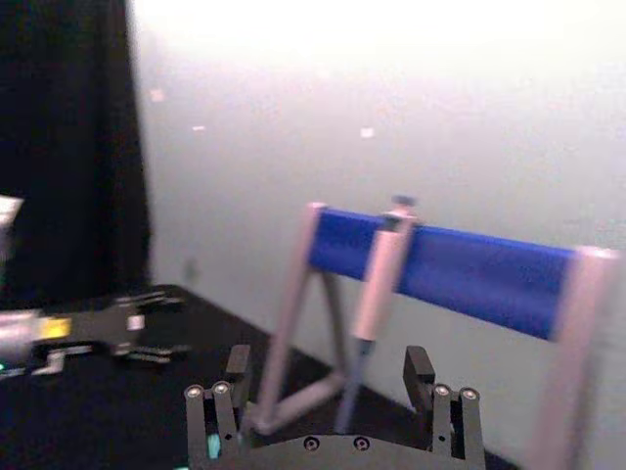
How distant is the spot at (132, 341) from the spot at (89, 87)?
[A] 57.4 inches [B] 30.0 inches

[B]

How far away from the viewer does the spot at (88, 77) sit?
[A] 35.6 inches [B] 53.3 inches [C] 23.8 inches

[A]

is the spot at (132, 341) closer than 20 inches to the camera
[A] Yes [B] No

[A]

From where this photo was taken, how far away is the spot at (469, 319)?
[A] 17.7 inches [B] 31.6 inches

[A]

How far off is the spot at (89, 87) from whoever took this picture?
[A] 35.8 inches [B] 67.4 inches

[A]

